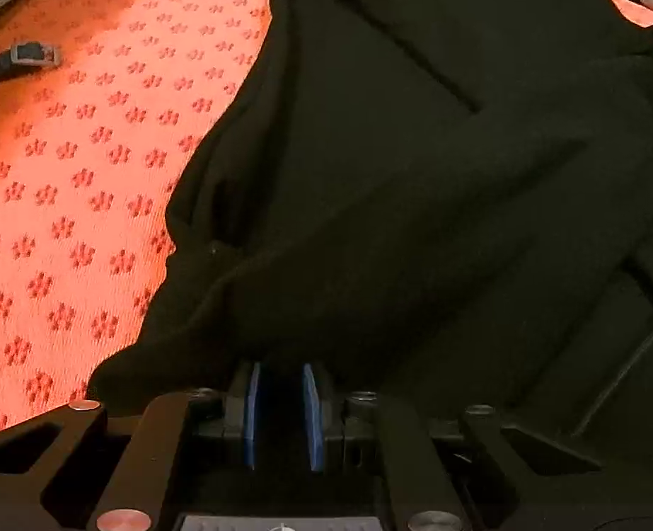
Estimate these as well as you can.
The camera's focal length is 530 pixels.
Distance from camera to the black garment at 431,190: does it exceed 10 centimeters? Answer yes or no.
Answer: yes
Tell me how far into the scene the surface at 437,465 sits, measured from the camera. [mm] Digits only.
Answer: 78
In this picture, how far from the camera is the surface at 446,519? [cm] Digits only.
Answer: 6
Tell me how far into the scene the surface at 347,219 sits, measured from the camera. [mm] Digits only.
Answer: 193
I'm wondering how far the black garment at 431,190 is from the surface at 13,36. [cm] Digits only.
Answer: 28
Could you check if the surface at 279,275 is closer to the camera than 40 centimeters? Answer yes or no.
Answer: yes
